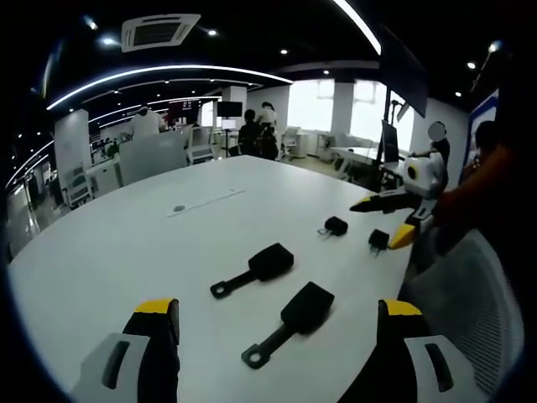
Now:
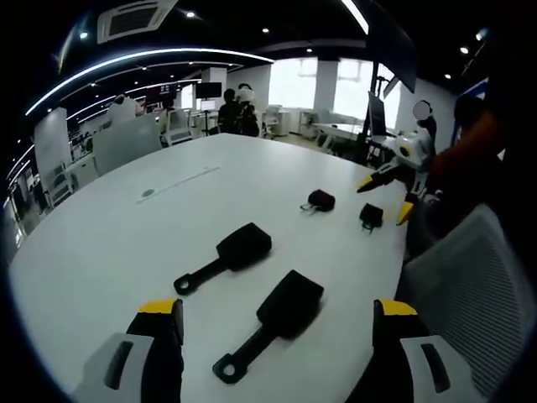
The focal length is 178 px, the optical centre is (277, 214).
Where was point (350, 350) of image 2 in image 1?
[353, 347]
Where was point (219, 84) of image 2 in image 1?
[240, 104]
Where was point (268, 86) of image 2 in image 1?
[287, 107]
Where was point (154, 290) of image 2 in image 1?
[191, 294]
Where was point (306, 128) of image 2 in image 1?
[324, 150]
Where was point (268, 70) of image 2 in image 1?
[287, 90]
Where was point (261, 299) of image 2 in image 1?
[284, 303]
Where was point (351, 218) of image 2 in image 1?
[361, 242]
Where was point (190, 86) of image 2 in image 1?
[211, 103]
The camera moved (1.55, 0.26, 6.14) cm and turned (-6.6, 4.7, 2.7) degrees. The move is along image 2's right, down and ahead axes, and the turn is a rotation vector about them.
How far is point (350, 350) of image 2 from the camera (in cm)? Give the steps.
Match in image 1: (353, 347)
Lens distortion: too large to triangulate
Depth by eye ≈ 14.8 cm
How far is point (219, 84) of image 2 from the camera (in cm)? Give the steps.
Match in image 1: (240, 104)
Lens distortion: too large to triangulate
Depth by eye ≈ 282.4 cm
